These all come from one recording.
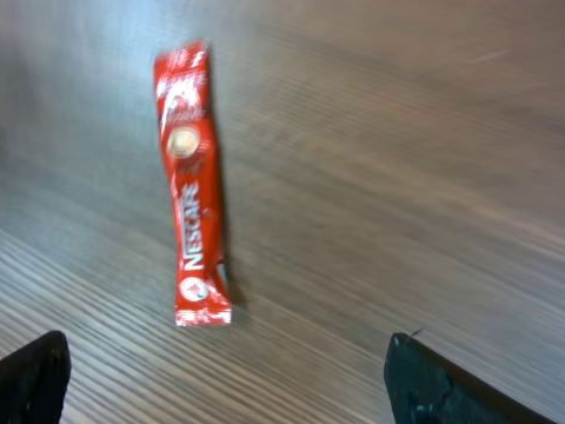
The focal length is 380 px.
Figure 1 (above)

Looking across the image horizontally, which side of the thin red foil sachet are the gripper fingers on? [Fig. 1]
right
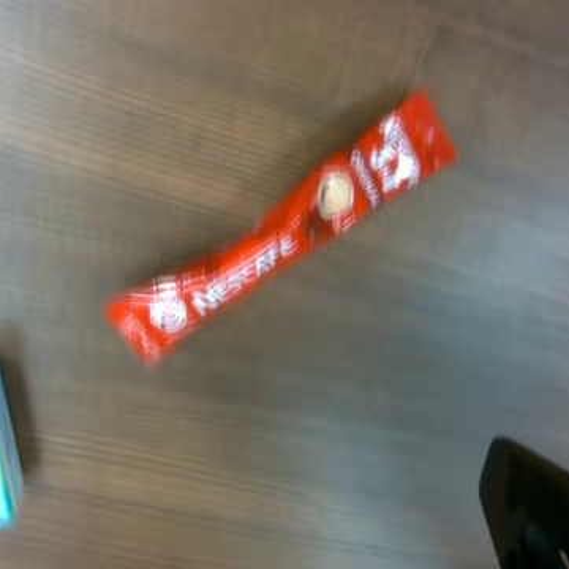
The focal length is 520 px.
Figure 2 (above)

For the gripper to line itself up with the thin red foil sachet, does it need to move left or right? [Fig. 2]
right
